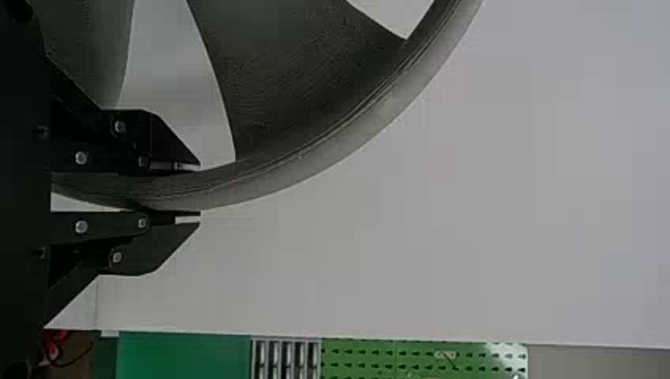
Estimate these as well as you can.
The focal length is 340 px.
What is the distance between the camera and the point at <356, 267>? [mm] No need to be exact. Format: JSON

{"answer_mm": 390}

Estimate the distance between the camera and the wheel seen at <316, 161>. [mm] No need to be exact. Format: JSON

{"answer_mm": 122}

Tell me if the point at <607, 130> is nearer to the camera than 290mm. Format: JSON

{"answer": false}

What's the as-the-crow-flies distance from the wheel seen at <316, 161> to the point at <547, 172>? [mm] No need to be exact. Format: JSON

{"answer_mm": 374}

Can you estimate how far the point at <362, 327> is from the point at <259, 308>? [mm] No need to be exact. Format: JSON

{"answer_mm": 119}

What's the depth of the point at <362, 327> in this frame? [mm] No need to be exact. Format: JSON

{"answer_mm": 388}

